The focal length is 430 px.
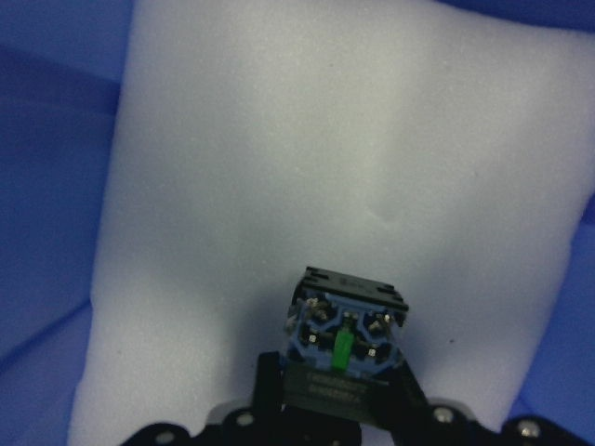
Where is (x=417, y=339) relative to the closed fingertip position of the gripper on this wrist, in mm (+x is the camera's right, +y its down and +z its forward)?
(35, -12, 10)

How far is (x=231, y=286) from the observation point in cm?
16.8

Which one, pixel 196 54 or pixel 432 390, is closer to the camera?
pixel 196 54

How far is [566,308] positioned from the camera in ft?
0.519

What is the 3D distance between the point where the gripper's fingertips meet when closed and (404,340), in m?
0.033

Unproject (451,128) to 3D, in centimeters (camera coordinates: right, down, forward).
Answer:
(5.5, -3.4, 15.6)

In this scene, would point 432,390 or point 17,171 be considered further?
point 432,390

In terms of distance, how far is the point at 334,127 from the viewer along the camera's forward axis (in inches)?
6.17

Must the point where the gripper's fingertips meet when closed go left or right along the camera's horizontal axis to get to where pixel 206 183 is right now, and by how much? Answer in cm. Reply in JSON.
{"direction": "left", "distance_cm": 4.6}

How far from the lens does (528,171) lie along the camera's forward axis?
157 mm

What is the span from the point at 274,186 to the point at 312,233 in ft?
0.075

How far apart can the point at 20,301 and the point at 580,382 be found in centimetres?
18.0

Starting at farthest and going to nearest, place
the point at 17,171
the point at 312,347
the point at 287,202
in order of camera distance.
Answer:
the point at 287,202
the point at 312,347
the point at 17,171

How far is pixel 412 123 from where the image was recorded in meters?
0.156

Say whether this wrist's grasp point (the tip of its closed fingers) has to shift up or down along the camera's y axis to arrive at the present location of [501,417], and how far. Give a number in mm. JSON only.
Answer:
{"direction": "down", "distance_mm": 21}

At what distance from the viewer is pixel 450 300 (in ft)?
0.546

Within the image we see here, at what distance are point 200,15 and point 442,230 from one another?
0.116 metres

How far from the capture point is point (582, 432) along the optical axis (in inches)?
5.47

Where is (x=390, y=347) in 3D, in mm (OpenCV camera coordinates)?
(29, 39, 137)

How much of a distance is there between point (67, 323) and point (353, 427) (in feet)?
0.349

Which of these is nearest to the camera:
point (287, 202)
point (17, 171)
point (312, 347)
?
point (17, 171)

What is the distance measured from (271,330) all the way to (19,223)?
94 mm

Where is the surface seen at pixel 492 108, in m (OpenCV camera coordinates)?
(0.069, -0.041, 0.154)

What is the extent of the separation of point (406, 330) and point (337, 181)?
0.211ft

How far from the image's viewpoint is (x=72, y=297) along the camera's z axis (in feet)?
0.511

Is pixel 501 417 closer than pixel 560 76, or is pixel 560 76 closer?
pixel 560 76

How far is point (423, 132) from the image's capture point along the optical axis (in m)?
0.156
